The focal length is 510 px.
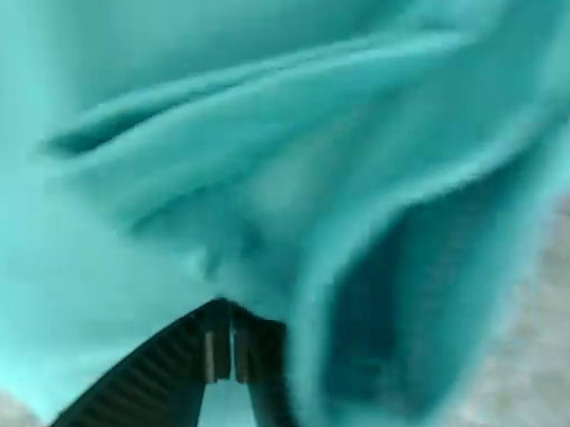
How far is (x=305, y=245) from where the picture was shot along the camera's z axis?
13.0cm

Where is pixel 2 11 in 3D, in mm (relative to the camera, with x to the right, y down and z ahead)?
(-61, -44, 109)

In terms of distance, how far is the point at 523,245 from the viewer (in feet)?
0.431

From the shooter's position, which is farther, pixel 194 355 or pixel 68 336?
pixel 68 336

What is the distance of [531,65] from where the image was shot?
0.115m

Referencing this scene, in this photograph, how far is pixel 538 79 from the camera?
0.115m

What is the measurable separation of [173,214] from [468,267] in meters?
0.076

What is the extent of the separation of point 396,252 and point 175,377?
2.40 inches

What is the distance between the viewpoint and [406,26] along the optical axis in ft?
0.373

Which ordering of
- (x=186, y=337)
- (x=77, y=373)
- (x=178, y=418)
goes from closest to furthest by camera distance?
1. (x=178, y=418)
2. (x=186, y=337)
3. (x=77, y=373)

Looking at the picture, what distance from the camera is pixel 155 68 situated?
118 mm

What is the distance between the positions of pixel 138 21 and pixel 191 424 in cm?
8.8

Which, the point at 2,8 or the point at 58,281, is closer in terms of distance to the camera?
the point at 2,8

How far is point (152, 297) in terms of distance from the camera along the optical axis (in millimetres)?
135

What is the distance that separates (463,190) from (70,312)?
4.20 inches

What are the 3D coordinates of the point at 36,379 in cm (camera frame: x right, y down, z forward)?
(-7.0, 4.7, 14.0)

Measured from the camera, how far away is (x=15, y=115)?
11.8cm

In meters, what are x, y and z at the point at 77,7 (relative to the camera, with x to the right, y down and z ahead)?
(-0.045, -0.045, 0.110)

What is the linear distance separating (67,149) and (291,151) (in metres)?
0.054

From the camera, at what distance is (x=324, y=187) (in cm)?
12.7

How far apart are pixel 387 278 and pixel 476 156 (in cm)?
3.6

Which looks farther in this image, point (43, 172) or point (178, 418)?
point (43, 172)

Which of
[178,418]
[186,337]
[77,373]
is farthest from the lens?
[77,373]
